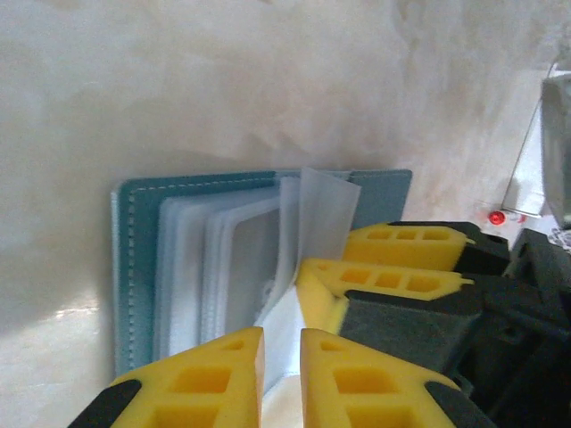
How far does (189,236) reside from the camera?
9.6 cm

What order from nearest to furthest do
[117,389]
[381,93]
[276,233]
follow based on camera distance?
1. [117,389]
2. [276,233]
3. [381,93]

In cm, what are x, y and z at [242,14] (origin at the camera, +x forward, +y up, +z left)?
(10.3, 6.0, 1.1)

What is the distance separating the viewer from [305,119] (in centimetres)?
13.5

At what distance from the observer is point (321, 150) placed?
148 mm

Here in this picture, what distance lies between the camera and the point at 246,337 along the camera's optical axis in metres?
0.08

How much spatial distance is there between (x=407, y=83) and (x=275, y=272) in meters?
0.12

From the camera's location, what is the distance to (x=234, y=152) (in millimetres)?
116

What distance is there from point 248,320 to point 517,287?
0.290 ft

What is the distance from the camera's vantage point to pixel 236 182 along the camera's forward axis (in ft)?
0.38

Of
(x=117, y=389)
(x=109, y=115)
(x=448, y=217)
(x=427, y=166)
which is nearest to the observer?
(x=117, y=389)

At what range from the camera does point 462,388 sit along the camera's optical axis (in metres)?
0.11

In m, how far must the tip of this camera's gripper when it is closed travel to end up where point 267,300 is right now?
0.04

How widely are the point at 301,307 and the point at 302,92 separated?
0.272 ft

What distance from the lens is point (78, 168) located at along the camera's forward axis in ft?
0.28

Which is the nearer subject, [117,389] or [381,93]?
[117,389]

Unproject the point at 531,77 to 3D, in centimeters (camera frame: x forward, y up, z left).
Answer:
(34.8, 14.0, -25.3)

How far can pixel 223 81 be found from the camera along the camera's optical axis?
0.345 feet

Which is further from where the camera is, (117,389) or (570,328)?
(570,328)

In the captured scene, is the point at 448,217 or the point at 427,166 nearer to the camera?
the point at 427,166

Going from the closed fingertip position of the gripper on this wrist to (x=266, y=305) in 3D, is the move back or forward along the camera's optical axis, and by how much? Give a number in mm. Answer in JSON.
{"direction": "forward", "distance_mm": 38}

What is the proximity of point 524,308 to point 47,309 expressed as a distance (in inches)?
5.04

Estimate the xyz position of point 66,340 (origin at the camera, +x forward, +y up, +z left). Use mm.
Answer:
(95, -34, 58)

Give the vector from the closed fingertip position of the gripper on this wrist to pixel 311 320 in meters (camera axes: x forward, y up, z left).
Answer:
(0.037, -0.004, -0.011)

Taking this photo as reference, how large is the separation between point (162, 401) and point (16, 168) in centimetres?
5.9

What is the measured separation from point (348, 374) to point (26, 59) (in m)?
0.09

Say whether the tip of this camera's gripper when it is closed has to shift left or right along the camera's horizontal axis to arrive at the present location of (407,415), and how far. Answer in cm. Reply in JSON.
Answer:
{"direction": "right", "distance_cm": 2.0}
